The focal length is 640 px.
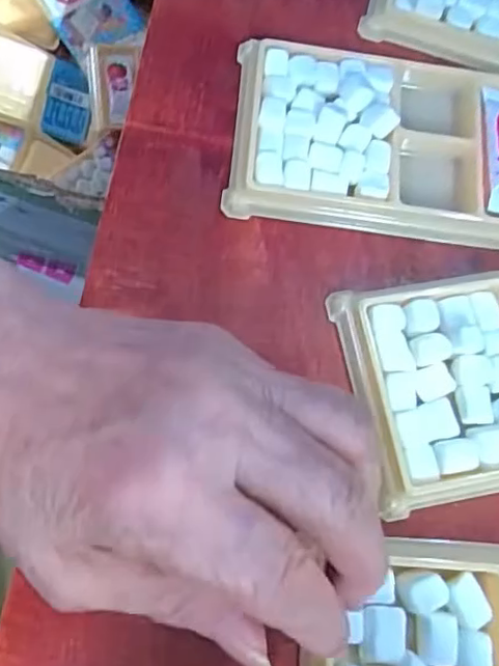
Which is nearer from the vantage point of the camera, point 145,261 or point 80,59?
point 145,261

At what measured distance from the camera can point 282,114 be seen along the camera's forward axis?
0.246 metres

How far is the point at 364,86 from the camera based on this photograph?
0.251 metres

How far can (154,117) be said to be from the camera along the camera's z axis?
0.825ft

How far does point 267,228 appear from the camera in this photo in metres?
0.246

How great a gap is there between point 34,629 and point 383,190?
19.2 cm

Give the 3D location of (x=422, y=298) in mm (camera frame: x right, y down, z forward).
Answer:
(63, -13, 236)

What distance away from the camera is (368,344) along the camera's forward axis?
23.2 cm

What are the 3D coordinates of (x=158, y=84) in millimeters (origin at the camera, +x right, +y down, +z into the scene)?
(-38, -103, 257)

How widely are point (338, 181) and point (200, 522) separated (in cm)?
15.0

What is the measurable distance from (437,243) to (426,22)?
0.325 feet

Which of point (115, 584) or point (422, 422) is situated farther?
point (422, 422)

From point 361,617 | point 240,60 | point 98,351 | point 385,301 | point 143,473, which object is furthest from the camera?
point 240,60

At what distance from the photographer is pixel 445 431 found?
0.756 feet

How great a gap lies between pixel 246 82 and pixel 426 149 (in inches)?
3.11

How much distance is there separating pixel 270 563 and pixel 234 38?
0.214 m

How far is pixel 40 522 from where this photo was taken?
15.5cm

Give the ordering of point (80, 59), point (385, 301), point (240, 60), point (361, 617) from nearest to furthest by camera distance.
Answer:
point (361, 617) → point (385, 301) → point (240, 60) → point (80, 59)

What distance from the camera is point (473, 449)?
22.9 centimetres

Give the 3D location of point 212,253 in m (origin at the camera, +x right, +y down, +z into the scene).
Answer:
(-0.014, -0.030, 0.242)

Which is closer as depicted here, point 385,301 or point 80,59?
point 385,301

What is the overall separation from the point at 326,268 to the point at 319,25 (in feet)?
0.374

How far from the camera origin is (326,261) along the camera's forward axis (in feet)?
0.809
